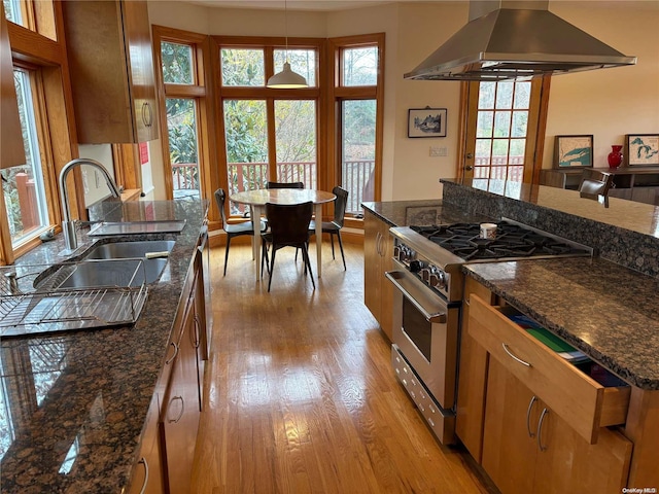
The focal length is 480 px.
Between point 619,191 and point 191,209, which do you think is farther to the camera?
point 619,191

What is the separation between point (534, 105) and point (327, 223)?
2.81 meters

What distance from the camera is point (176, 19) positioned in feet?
16.3

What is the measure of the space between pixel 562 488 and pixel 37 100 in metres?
2.98

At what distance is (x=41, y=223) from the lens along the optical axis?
2592 mm

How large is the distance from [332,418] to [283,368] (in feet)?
1.93

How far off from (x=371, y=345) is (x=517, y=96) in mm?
3788

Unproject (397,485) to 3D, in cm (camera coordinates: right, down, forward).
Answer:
(28, 98, 197)

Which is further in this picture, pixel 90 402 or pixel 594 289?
pixel 594 289

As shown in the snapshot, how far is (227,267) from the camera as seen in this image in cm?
497

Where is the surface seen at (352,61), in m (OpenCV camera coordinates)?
(0.27, -2.17, 5.56)

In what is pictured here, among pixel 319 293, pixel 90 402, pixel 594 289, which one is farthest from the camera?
pixel 319 293

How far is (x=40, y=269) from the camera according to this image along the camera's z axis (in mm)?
1815

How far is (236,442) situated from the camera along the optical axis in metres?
2.24

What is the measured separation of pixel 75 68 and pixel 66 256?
1360mm

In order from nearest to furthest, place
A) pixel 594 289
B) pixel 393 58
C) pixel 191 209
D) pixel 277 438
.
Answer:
pixel 594 289 < pixel 277 438 < pixel 191 209 < pixel 393 58

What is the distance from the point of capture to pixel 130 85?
2.85 metres

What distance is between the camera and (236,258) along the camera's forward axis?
5.34 meters

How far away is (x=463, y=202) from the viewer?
10.7 feet

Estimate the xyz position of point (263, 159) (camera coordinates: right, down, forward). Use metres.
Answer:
(-0.82, -1.09, 5.90)

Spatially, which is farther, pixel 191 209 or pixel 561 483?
pixel 191 209

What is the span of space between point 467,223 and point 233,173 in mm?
3810

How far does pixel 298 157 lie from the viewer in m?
5.94
